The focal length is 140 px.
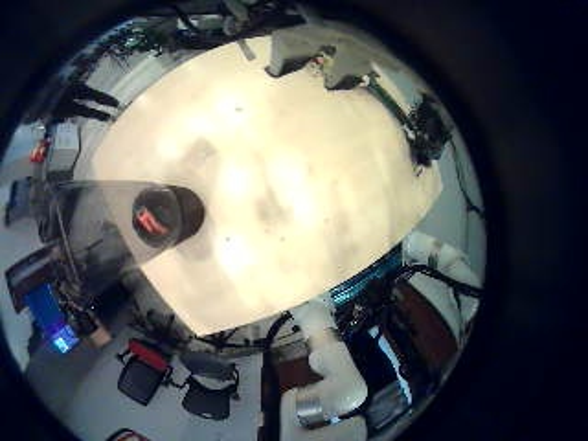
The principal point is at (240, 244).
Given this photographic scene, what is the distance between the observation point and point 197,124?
0.229 metres

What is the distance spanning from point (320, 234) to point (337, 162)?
16.0cm

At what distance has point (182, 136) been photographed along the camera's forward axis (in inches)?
9.45

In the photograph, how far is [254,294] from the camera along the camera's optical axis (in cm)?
33.4

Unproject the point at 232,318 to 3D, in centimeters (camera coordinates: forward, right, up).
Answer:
(36.8, -2.1, -21.6)

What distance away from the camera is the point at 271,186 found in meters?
0.256

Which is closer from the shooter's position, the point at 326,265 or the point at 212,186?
the point at 212,186

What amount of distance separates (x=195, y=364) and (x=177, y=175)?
4.314 feet

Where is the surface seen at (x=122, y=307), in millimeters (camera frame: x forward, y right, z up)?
(1412, -1619, -877)

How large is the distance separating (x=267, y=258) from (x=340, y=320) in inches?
17.31

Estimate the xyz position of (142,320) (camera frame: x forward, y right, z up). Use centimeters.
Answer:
(157.7, -142.0, -111.8)

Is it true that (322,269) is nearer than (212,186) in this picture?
No

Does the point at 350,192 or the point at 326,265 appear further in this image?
the point at 326,265

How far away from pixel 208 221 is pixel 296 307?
0.352 meters

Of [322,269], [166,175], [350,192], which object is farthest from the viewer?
[322,269]

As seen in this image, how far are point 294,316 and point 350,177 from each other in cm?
40.1

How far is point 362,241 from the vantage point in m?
0.260

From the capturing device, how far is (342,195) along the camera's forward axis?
240 millimetres

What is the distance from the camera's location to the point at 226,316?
36.9 centimetres

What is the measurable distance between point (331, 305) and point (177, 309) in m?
0.490

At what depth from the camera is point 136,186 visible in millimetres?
123

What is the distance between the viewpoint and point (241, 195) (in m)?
0.268

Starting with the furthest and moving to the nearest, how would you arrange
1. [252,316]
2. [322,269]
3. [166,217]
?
[252,316], [322,269], [166,217]
